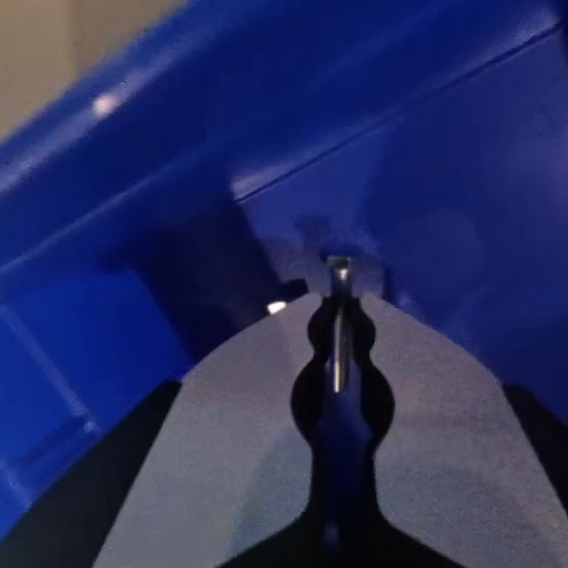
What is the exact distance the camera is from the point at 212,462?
7.9 cm

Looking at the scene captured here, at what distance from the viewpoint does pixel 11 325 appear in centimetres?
15.1

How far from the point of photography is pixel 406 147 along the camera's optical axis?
5.97 inches

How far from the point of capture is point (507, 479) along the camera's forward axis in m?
0.071

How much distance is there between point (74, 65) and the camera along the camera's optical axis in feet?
0.595

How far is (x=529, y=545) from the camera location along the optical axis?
0.201 feet

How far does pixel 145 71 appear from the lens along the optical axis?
0.065m

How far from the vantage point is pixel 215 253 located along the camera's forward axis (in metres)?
0.182

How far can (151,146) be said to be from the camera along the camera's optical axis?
0.085 meters

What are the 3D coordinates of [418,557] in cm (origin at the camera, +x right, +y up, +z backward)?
(1.8, -3.6, -6.3)
